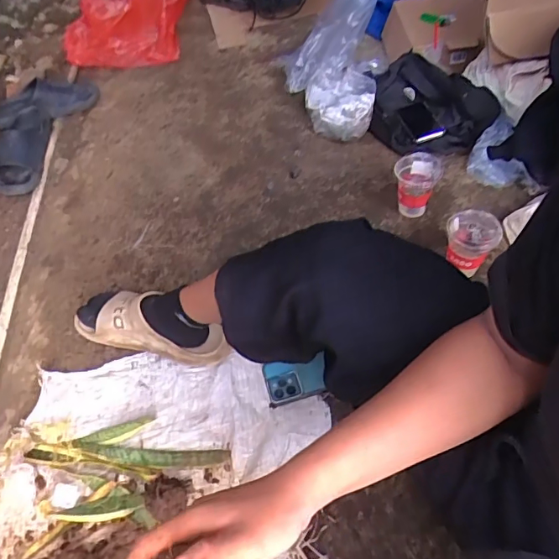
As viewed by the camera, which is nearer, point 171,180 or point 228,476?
point 228,476

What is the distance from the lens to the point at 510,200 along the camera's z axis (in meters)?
1.070

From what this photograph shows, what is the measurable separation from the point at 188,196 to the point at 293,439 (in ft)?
2.120

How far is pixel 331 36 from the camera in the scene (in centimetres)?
142.8

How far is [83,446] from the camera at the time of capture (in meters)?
0.785

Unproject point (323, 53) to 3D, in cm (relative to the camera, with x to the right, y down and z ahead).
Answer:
(13.0, -66.6, 141.9)

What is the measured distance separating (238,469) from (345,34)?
1285mm

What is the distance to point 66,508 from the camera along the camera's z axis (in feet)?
2.388

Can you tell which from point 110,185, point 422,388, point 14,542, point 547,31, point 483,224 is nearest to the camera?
point 422,388

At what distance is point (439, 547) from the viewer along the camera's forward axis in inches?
26.41

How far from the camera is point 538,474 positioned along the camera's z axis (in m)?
0.387

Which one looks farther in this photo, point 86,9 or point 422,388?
point 86,9

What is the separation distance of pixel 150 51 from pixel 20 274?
3.079ft

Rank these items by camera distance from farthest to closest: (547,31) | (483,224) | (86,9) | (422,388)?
(86,9)
(547,31)
(483,224)
(422,388)

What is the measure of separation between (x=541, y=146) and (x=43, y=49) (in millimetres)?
1475

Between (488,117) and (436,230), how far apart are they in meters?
0.336

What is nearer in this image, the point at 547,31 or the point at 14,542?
the point at 14,542

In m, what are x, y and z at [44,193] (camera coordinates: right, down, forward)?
(-0.582, -0.213, 1.191)

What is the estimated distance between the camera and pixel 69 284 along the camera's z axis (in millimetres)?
997

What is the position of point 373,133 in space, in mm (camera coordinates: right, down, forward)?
(244, -381, 1254)

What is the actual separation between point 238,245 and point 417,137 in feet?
1.744

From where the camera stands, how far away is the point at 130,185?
1.186 meters

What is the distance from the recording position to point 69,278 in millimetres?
1007
